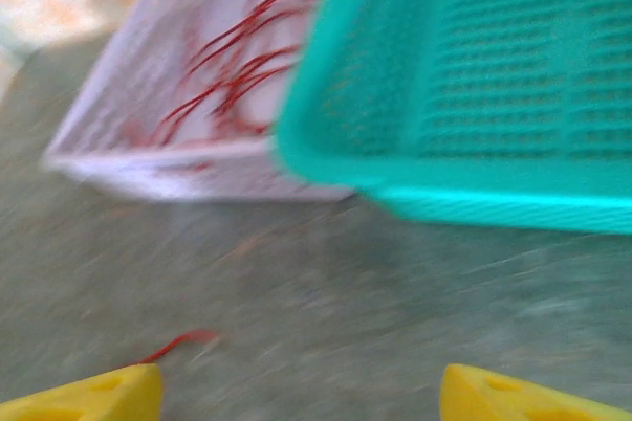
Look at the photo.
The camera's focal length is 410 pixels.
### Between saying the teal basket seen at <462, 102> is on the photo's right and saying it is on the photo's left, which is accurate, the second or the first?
the first

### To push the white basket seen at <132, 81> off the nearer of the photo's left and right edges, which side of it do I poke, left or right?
right

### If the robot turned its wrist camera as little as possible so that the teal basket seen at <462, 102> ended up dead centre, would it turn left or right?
right

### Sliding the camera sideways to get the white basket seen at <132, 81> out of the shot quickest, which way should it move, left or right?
right

